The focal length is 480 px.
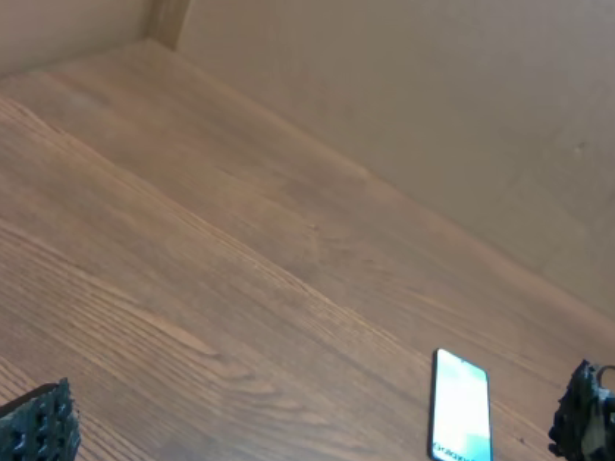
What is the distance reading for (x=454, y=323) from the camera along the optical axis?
67.6cm

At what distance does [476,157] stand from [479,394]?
42.8cm

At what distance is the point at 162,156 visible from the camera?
0.673m

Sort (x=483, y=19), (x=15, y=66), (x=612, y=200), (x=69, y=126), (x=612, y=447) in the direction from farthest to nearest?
(x=612, y=200)
(x=483, y=19)
(x=15, y=66)
(x=69, y=126)
(x=612, y=447)

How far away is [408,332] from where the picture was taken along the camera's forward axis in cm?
62.1

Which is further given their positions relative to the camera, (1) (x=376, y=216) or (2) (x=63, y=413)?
(1) (x=376, y=216)

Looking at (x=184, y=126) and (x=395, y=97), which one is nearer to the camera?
(x=184, y=126)

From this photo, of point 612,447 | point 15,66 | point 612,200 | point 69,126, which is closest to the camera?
point 612,447

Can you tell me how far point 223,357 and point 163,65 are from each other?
606mm

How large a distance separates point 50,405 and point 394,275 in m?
0.642

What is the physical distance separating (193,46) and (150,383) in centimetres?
69.1

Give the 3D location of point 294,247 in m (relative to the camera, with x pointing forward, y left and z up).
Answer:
(0.649, 0.018, -0.023)

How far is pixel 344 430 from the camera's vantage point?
1.547 feet

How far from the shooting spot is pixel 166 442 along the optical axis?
1.283ft

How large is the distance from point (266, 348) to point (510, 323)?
1.398 ft

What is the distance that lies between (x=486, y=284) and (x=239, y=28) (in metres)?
0.621

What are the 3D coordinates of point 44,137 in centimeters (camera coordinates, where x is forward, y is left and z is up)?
(59.8, 33.1, 11.7)

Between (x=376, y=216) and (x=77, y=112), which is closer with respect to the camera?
(x=77, y=112)

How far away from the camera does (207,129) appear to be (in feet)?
2.534

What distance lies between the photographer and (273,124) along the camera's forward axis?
2.889 feet

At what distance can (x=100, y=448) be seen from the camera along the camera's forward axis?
36.6 centimetres

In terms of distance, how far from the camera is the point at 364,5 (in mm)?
788

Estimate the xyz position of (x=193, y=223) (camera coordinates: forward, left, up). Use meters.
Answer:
(0.598, 0.143, 0.008)
